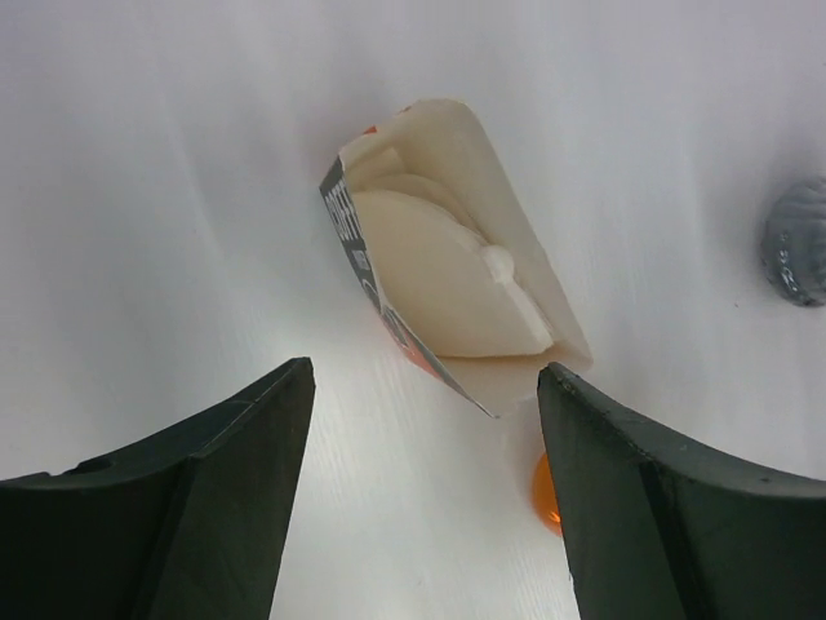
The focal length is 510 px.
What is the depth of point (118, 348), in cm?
28.7
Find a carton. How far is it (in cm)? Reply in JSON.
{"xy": [434, 141], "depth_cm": 21.2}
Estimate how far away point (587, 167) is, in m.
0.366
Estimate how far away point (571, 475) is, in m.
0.115
